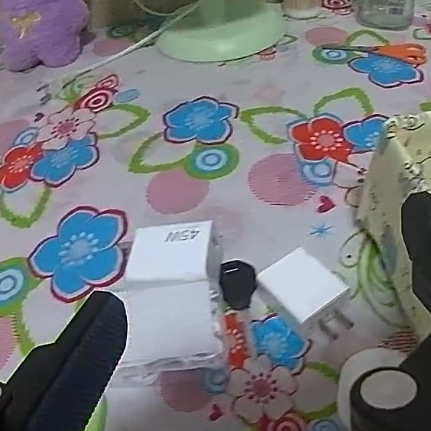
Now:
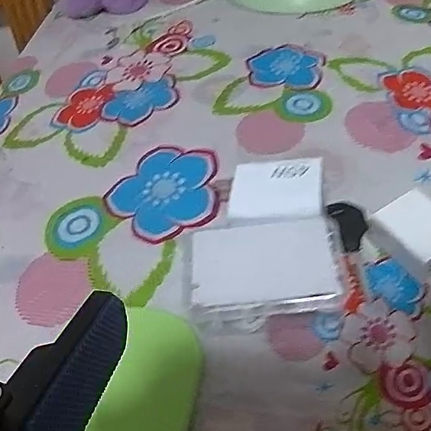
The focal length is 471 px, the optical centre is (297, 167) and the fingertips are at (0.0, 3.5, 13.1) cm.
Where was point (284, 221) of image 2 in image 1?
[173, 285]
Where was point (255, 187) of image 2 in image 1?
[150, 251]
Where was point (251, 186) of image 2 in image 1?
[147, 249]
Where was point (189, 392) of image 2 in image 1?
out of view
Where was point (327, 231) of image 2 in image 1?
[211, 293]
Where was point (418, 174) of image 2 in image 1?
[314, 228]
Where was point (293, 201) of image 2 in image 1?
[182, 265]
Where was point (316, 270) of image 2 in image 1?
[197, 332]
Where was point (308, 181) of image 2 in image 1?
[197, 245]
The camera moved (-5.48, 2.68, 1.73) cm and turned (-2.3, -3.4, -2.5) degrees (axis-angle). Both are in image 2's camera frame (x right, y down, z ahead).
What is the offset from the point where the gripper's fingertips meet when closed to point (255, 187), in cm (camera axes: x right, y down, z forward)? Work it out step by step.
In image 1: (150, 251)
Lens distortion: too large to triangulate
Depth by eye: about 28.3 cm
Right of the camera = (x - centre x) * depth / focal length = (255 - 297) * 28.3 / 471 = -2.5 cm
Down from the camera = (y - centre y) * depth / focal length = (187 - 167) * 28.3 / 471 = 1.2 cm
Offset = (right, down, depth) - fingertips = (-2.5, 1.2, 28.3) - (0.0, 3.5, 13.1) = (-2.5, -2.3, 15.2) cm
Is that point where the fingertips would close? no
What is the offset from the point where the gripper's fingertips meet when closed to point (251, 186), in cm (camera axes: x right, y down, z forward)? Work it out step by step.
In image 1: (147, 249)
Lens distortion: too large to triangulate
Depth by eye: about 28.4 cm
Right of the camera = (x - centre x) * depth / focal length = (251 - 297) * 28.4 / 471 = -2.8 cm
Down from the camera = (y - centre y) * depth / focal length = (186 - 167) * 28.4 / 471 = 1.1 cm
Offset = (right, down, depth) - fingertips = (-2.8, 1.1, 28.4) - (0.0, 3.5, 13.1) = (-2.8, -2.4, 15.3) cm
Is that point where the fingertips would close? no
